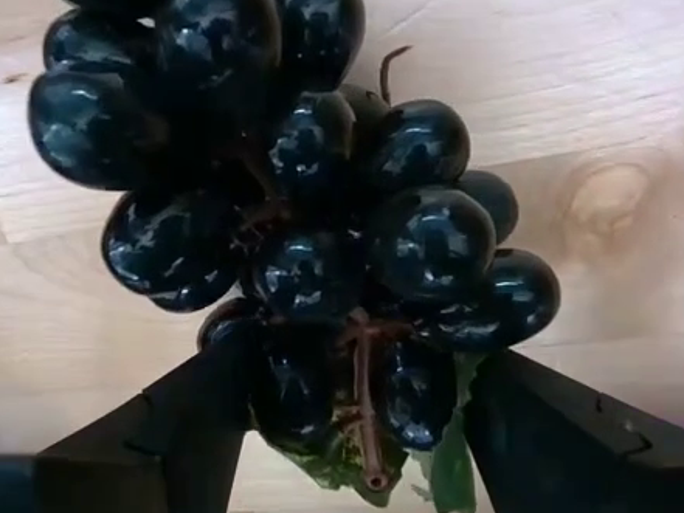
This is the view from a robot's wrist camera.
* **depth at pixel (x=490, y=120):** 11.5cm.
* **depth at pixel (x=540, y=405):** 7.2cm.
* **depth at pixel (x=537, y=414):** 7.1cm.
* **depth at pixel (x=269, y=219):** 8.9cm.
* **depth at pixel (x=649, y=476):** 5.0cm.
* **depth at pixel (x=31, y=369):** 14.2cm.
